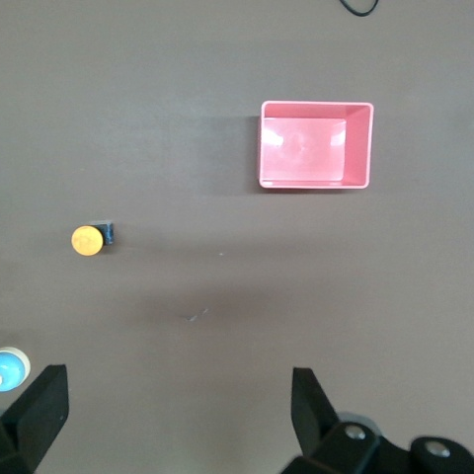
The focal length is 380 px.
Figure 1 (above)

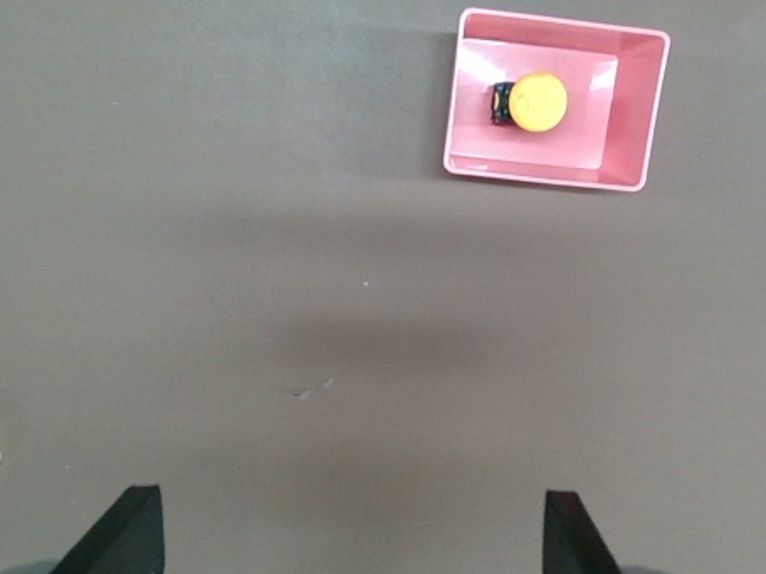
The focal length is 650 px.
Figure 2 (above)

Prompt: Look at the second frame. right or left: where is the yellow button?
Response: Right

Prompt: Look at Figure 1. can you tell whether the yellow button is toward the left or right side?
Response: Left

